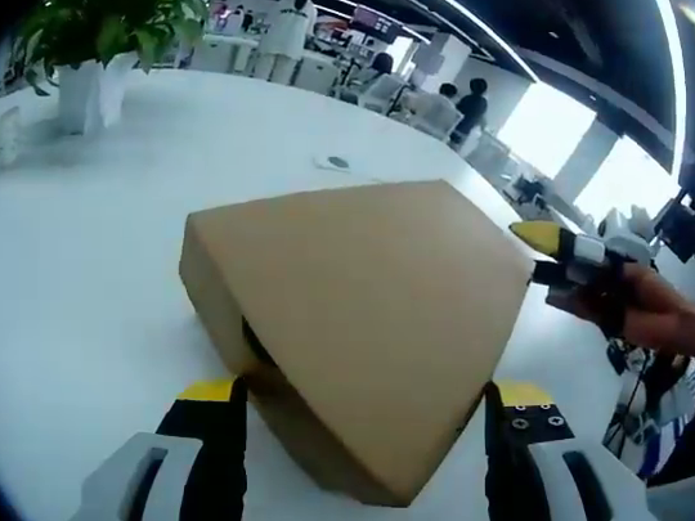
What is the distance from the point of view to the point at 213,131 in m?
0.364

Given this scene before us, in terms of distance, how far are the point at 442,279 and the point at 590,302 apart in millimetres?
207

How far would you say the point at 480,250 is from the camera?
19.6 cm

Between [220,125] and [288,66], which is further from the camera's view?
[288,66]

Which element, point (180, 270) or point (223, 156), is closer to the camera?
point (180, 270)

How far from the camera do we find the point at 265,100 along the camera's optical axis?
1.858 feet

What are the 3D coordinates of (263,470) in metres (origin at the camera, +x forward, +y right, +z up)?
(0.119, -0.051, -0.121)

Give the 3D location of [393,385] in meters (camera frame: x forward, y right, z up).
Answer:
(0.094, 0.017, -0.047)

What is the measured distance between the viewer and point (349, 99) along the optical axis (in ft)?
8.240

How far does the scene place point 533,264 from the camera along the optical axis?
9.74 inches

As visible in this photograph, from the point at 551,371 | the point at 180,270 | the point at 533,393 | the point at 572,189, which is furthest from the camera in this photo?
the point at 572,189

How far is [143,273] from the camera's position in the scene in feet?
0.561

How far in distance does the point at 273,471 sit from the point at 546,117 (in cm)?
618.6

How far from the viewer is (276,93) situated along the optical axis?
659mm

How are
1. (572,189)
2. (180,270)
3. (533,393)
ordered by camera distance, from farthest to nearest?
(572,189) → (180,270) → (533,393)

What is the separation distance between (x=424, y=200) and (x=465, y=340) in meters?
0.123

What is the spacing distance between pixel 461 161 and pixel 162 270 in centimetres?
104.7

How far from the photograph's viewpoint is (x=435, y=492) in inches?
5.37

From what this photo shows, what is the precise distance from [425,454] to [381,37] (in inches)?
142.36

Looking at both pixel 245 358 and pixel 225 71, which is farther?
pixel 225 71

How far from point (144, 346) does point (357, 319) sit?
145 mm

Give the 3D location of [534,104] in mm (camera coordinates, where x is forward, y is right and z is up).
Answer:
(3946, 3781, 3267)

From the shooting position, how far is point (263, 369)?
0.094 metres
